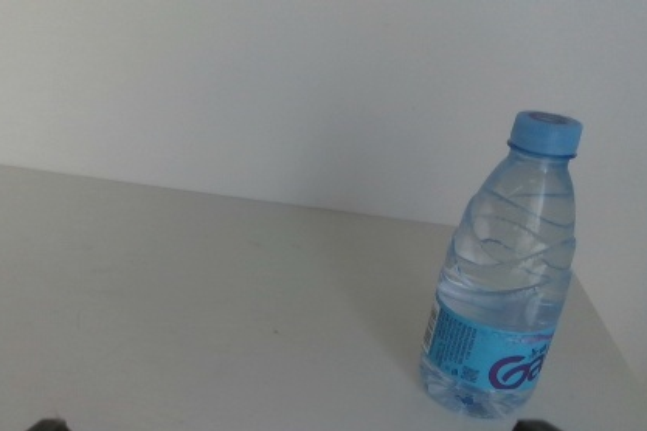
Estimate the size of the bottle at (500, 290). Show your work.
Real size: about 16.2 cm
Edge pixels: (464, 413), (554, 115)
Size in the image = sqrt((554 - 464)^2 + (413 - 115)^2) = 311 px
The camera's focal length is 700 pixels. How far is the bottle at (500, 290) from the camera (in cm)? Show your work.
Depth = focal length * real size / size in the image = 700 * 16.2 / 311 = 36.5 cm
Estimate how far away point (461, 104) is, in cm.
58.5
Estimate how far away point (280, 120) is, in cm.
61.1
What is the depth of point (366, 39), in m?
0.568
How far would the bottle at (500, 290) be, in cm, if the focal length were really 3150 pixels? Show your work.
Depth = focal length * real size / size in the image = 3150 * 16.2 / 311 = 164.1 cm
